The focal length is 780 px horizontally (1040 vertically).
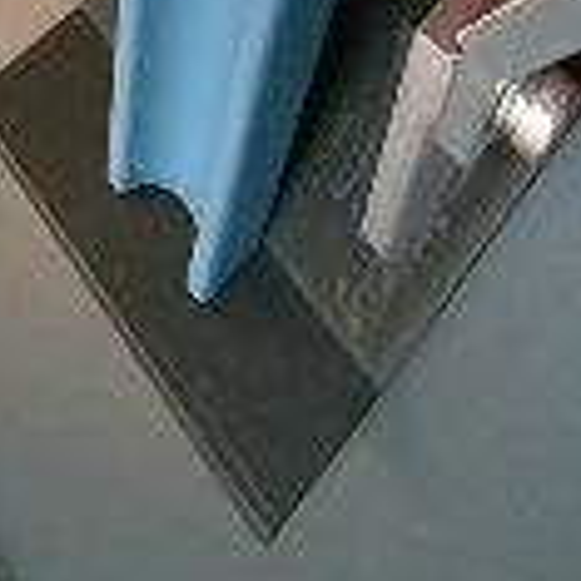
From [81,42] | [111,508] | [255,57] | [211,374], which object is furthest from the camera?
[111,508]

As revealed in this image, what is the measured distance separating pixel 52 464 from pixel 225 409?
0.10 meters

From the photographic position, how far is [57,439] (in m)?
0.26

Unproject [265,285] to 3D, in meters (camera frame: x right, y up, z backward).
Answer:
(-0.007, 0.001, -0.204)

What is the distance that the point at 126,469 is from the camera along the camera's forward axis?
0.25 metres

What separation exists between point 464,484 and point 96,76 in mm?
126

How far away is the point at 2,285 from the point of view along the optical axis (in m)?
0.26

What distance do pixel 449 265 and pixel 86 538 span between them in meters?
0.14

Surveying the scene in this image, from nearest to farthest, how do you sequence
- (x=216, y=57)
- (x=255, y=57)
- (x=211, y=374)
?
(x=255, y=57) → (x=216, y=57) → (x=211, y=374)

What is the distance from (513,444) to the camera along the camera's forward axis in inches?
7.78

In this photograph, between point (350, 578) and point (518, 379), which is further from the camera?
point (350, 578)

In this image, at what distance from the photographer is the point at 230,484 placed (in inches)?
7.38

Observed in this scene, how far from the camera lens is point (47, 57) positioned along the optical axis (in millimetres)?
212

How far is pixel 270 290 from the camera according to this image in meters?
0.20

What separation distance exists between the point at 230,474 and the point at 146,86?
7.1cm

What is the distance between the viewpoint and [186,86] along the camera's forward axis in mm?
174

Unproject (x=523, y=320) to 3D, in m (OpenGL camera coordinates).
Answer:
(0.054, -0.005, -0.192)

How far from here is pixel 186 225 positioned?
0.672ft

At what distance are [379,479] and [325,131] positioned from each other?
0.229ft

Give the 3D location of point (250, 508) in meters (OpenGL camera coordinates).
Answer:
(-0.010, -0.038, -0.186)

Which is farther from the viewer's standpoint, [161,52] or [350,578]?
[350,578]

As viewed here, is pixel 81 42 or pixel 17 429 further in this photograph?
pixel 17 429

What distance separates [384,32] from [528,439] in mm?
80
